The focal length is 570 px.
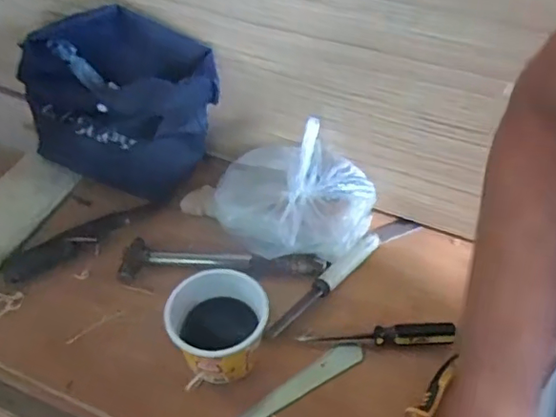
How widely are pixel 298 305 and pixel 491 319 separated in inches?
13.69

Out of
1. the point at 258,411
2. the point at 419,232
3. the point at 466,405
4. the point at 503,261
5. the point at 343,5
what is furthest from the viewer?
the point at 419,232

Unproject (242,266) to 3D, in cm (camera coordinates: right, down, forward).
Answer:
(-4.1, 6.8, 65.7)

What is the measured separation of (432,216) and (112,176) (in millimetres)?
411

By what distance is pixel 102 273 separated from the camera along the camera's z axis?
67.2 cm

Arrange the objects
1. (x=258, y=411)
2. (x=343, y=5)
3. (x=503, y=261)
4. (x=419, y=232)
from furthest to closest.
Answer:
(x=419, y=232)
(x=343, y=5)
(x=258, y=411)
(x=503, y=261)

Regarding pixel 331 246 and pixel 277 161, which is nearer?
pixel 331 246

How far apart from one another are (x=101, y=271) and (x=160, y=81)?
0.233 metres

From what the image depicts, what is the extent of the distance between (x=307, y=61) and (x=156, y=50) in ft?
0.642

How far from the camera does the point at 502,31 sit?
0.569 meters

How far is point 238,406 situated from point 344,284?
0.587ft

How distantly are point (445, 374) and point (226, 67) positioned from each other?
0.443 meters

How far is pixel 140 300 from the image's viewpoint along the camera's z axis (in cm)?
64.1

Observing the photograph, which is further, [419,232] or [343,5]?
[419,232]

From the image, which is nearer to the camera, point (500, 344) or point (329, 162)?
point (500, 344)

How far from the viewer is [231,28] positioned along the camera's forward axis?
2.276 feet

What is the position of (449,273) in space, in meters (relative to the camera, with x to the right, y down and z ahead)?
(0.205, 0.077, 0.667)

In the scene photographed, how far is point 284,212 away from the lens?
0.649m

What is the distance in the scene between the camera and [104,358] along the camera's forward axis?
0.593 metres

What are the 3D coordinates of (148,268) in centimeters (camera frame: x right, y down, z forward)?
(-15.0, 7.0, 66.0)

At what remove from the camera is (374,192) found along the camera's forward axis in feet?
2.230

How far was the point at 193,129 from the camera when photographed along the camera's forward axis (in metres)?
0.689

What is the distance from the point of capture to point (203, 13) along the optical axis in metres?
0.699
